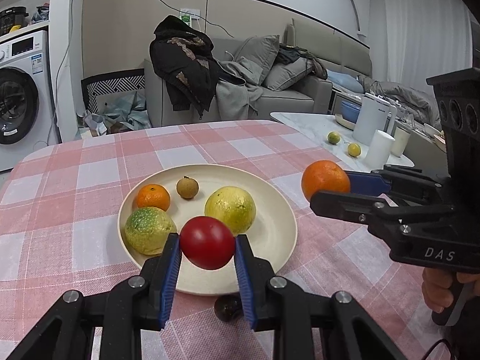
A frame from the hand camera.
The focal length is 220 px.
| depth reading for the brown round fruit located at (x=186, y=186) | 277 millimeters |
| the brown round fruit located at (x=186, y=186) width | 28 millimeters |
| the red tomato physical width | 31 millimeters |
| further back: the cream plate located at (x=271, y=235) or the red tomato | the cream plate |
